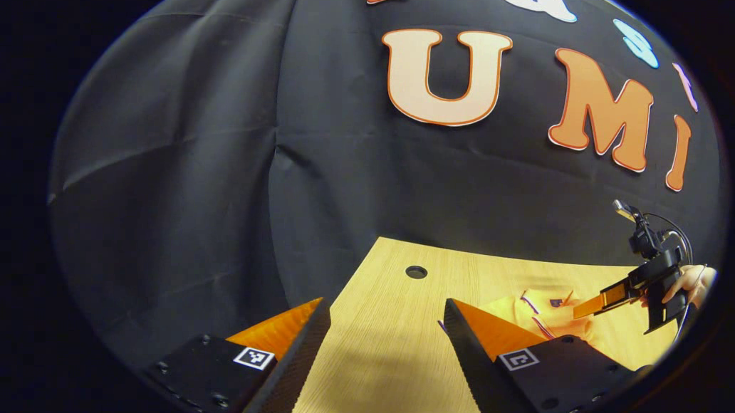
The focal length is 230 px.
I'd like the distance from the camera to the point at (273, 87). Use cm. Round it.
Approximately 56 cm
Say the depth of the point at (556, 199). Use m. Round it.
Approximately 0.48 m
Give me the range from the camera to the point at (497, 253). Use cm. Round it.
Approximately 65 cm
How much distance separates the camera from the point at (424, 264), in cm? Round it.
Approximately 64 cm
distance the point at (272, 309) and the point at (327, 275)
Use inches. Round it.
Approximately 11 in
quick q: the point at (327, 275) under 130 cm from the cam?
Yes
